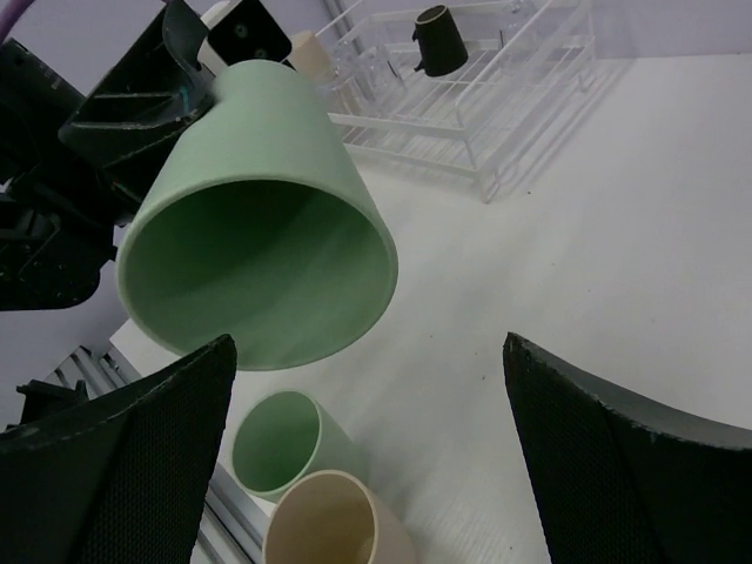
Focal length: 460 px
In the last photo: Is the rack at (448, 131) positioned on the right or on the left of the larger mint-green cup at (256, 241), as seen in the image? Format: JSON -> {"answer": "right"}
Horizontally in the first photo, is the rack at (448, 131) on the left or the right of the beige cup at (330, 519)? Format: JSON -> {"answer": "right"}
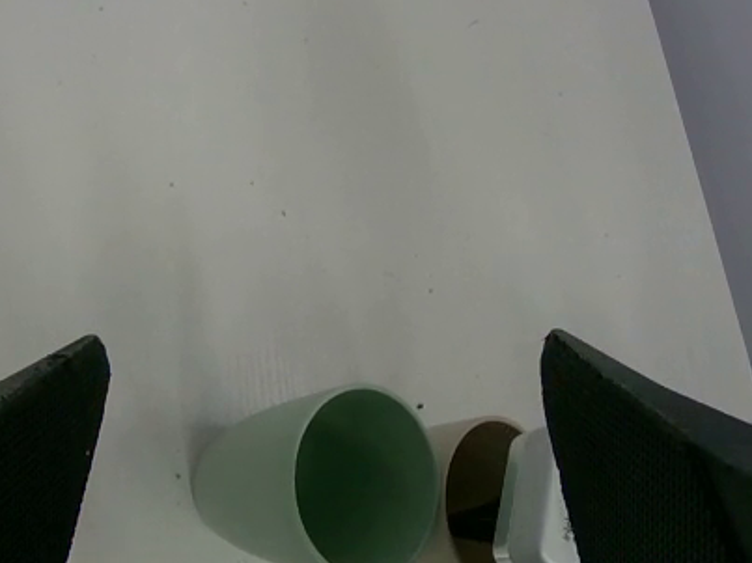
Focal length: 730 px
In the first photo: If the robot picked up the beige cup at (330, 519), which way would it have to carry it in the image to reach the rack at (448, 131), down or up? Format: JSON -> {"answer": "up"}
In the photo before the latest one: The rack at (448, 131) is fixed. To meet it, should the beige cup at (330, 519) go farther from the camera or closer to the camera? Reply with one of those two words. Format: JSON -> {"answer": "farther"}
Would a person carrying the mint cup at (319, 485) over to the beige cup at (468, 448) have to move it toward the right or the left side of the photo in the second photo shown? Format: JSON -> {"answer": "right"}
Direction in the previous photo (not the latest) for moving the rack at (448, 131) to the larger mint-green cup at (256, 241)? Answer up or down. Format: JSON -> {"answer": "down"}
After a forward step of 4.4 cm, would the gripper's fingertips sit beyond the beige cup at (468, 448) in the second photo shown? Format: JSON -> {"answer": false}
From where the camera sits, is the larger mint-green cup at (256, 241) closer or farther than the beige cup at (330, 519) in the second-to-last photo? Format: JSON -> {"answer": "closer"}
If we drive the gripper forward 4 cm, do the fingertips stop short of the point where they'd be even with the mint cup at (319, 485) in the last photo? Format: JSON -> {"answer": true}
